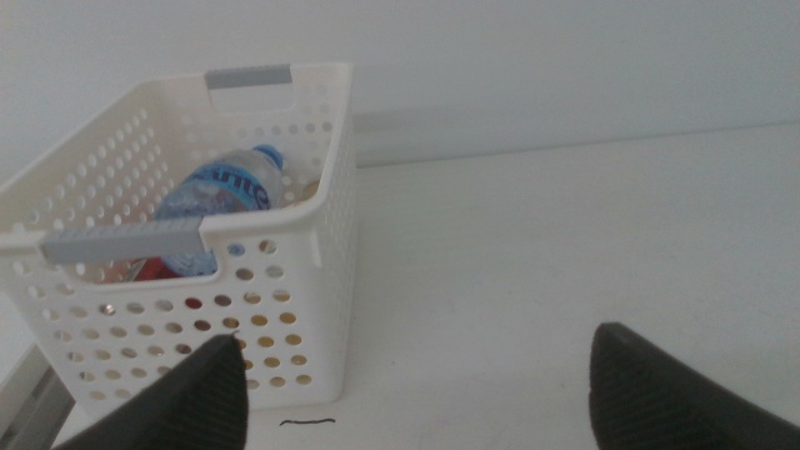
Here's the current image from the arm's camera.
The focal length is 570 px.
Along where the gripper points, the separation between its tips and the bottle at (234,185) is 0.257m.
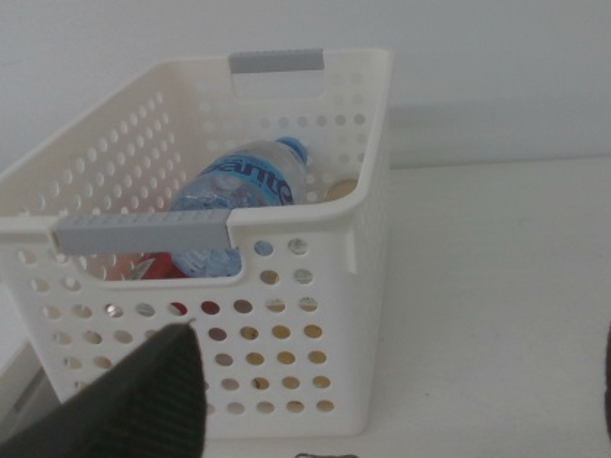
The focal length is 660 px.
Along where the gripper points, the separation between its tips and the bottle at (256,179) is 0.263m.
